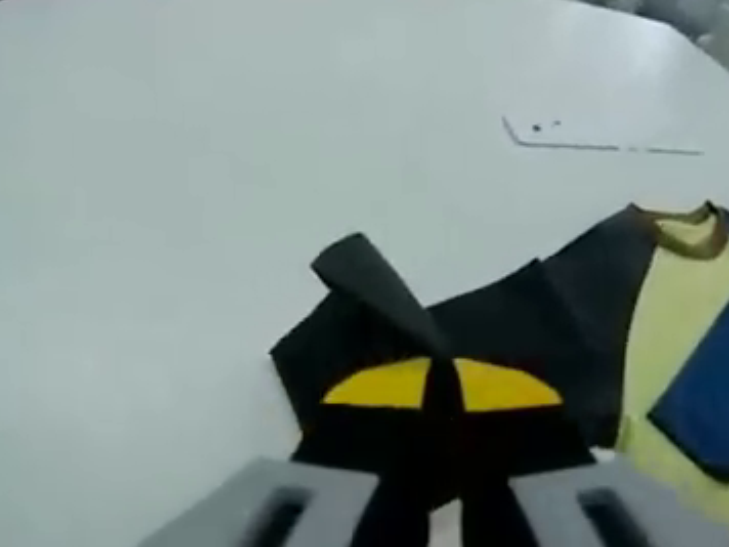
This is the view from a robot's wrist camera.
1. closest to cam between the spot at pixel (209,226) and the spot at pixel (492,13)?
spot at pixel (209,226)
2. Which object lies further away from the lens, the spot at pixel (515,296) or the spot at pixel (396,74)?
spot at pixel (396,74)
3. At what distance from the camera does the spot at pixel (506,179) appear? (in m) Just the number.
0.362
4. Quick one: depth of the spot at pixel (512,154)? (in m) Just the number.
0.387
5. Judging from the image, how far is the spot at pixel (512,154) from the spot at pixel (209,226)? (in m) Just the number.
0.282
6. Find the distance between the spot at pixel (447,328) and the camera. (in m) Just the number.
0.268
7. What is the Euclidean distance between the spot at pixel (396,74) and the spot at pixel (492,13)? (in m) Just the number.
0.352
